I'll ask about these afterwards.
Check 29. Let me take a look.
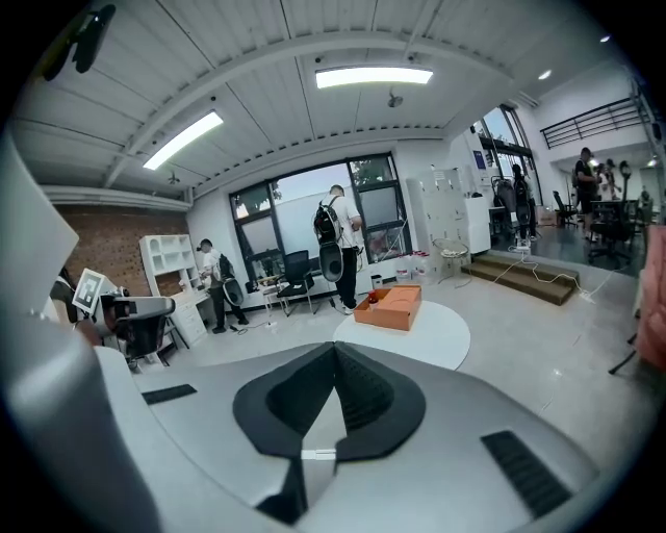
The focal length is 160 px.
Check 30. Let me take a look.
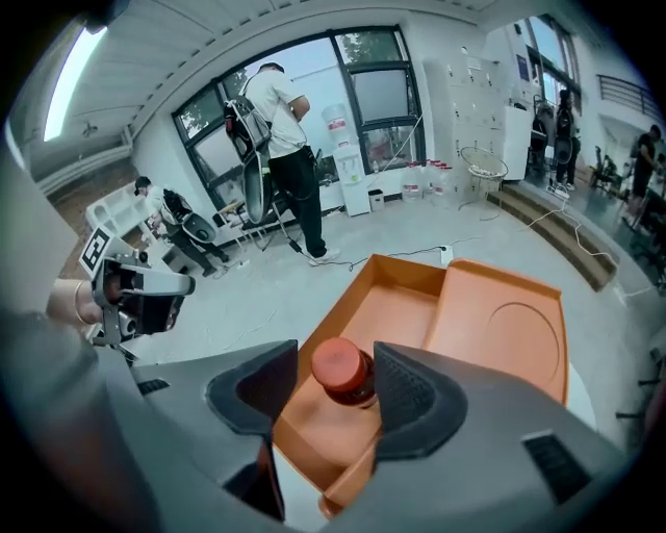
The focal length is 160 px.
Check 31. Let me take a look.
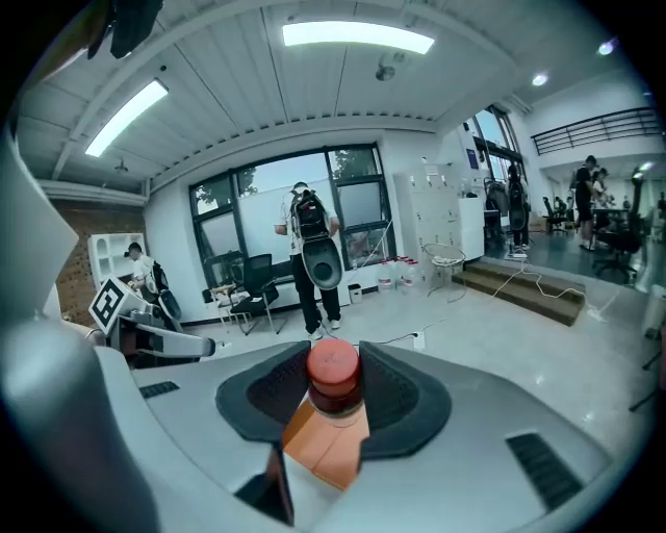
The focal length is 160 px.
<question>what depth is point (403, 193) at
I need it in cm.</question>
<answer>216</answer>
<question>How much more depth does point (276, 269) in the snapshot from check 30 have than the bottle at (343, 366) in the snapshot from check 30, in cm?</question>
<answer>152</answer>
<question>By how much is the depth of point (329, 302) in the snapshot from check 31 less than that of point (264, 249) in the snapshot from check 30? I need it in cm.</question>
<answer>28</answer>
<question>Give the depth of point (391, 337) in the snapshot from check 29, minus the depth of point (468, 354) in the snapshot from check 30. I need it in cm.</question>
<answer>43</answer>
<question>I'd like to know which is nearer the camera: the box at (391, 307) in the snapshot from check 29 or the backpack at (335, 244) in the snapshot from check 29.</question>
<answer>box</answer>
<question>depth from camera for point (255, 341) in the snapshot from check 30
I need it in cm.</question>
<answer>99</answer>
